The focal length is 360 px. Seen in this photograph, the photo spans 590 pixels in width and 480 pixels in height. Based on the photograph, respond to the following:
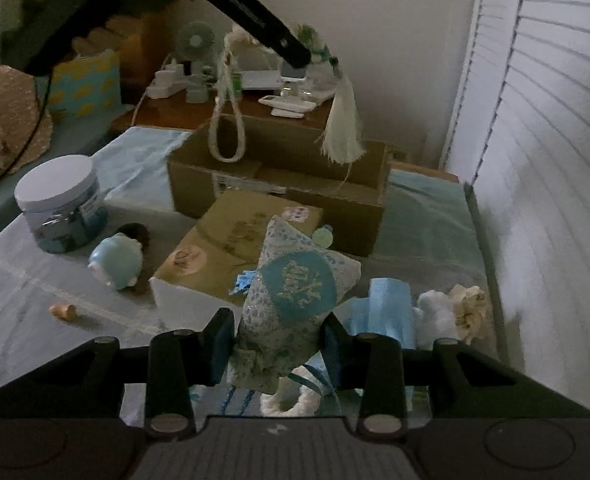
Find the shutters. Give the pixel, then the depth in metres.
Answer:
(581, 193), 0.210 metres

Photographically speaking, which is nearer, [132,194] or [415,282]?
[415,282]

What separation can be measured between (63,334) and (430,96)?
3.290ft

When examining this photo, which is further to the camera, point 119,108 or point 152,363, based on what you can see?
point 119,108

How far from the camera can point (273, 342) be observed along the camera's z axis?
12.8 centimetres

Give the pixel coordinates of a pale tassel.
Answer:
[342, 125]

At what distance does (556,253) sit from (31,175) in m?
0.522

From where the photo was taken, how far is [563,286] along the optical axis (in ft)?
0.707

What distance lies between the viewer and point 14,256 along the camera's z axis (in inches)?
12.62

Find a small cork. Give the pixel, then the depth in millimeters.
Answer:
(64, 311), 262 millimeters

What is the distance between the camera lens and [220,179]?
342 millimetres

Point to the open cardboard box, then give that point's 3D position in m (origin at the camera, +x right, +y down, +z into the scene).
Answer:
(289,173), at (-0.006, -0.084, 0.457)

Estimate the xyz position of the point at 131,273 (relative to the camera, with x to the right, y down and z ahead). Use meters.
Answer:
(-0.142, 0.029, 0.292)

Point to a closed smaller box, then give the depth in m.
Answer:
(235, 251), 0.261 m

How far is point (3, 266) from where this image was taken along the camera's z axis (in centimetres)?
30.6

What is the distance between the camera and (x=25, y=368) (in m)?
0.221

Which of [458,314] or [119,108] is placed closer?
[458,314]

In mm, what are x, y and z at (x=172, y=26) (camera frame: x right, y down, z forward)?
(-371, -662, 937)

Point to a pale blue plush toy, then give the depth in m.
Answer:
[117, 261], 0.281 m

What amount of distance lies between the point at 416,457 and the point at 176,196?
36.8 cm

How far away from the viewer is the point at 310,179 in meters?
0.451

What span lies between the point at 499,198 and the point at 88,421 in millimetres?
452

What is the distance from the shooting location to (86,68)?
751 mm
